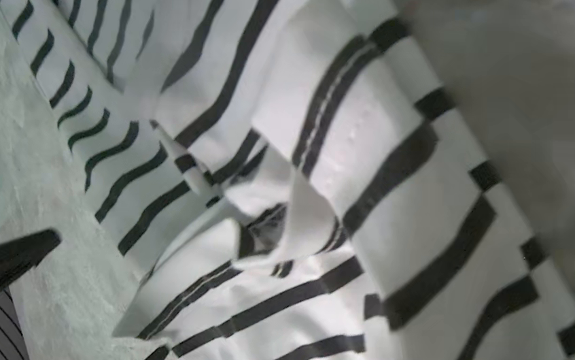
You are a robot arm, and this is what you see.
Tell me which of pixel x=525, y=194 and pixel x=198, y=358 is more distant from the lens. pixel x=198, y=358
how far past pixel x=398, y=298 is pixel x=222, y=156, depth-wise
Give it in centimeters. 7.6 centimeters
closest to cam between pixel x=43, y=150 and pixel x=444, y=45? pixel x=444, y=45
